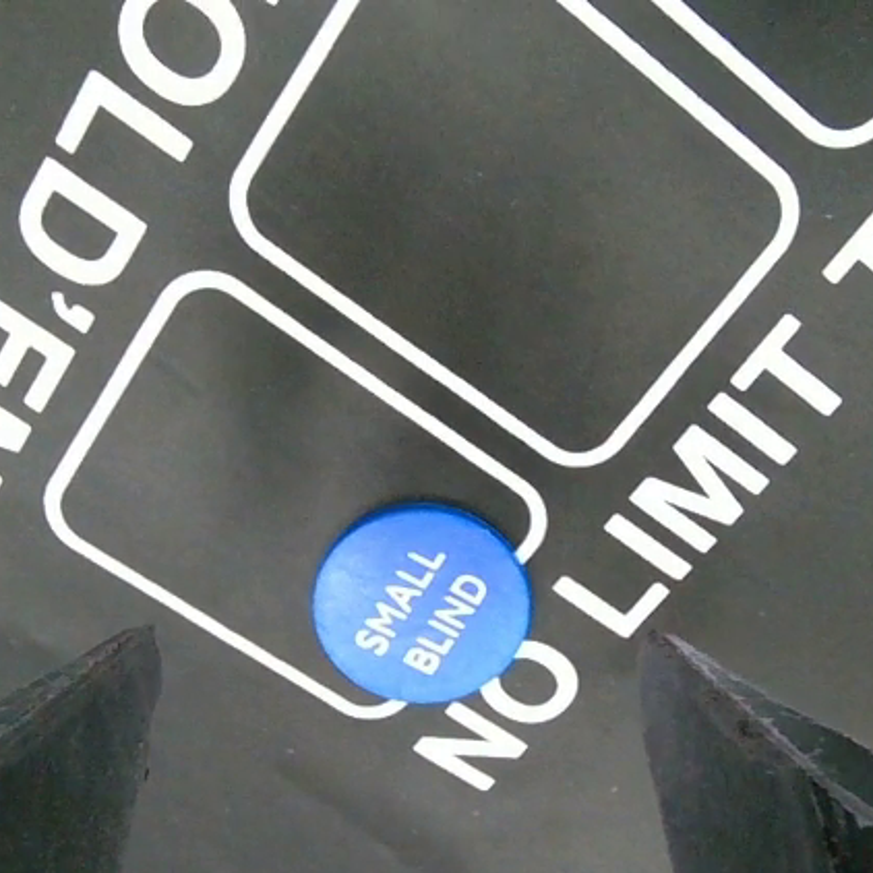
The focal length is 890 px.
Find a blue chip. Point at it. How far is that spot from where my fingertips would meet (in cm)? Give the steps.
Where the fingertips would meet: pixel (398, 650), depth ≈ 14.8 cm
Blue chip: pixel (423, 580), depth ≈ 19.6 cm
Forward = object depth - fingertip depth = 19.6 - 14.8 = 4.8 cm
Right of the fingertips ≈ 0.3 cm
Down from the fingertips ≈ -0.8 cm
Straight-line distance = sqrt(forward^2 + right^2 + down^2) = sqrt(4.8^2 + 0.3^2 + (-0.8)^2) = 4.9 cm
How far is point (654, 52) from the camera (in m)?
0.160
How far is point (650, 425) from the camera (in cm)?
18.6
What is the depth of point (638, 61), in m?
0.161
